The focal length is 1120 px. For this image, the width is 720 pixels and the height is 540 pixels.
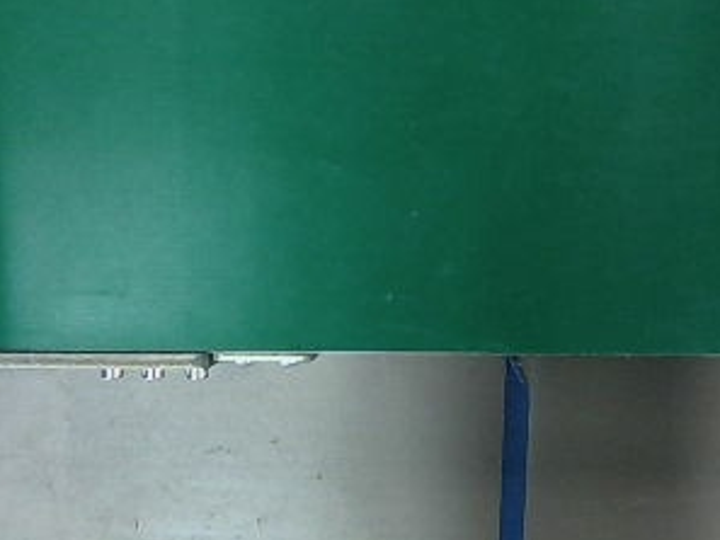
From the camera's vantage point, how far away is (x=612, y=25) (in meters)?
0.37

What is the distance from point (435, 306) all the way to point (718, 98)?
4.51 inches

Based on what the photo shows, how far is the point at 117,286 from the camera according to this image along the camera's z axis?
37.6 cm

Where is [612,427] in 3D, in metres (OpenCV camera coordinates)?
(0.101, 0.063, 0.440)

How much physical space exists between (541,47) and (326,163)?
3.12 inches

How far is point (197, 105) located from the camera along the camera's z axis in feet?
1.23

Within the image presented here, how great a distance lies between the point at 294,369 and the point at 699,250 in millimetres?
165

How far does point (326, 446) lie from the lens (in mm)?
446

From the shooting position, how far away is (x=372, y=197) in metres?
0.37

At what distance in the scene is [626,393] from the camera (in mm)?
439

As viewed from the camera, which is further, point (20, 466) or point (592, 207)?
point (20, 466)

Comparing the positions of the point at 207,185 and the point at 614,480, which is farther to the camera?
the point at 614,480

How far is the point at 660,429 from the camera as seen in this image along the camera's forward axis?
43.9 cm

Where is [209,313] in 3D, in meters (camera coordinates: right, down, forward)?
(-0.049, 0.015, 0.375)

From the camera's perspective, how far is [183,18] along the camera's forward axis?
1.223 ft

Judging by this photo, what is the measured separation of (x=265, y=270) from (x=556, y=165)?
3.99 inches

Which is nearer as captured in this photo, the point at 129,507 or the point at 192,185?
the point at 192,185

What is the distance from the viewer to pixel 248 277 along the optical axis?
374 millimetres

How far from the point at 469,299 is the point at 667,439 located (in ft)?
0.41

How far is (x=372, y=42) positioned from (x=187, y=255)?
0.300 ft

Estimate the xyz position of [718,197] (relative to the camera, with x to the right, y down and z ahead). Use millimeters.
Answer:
(118, -24, 366)
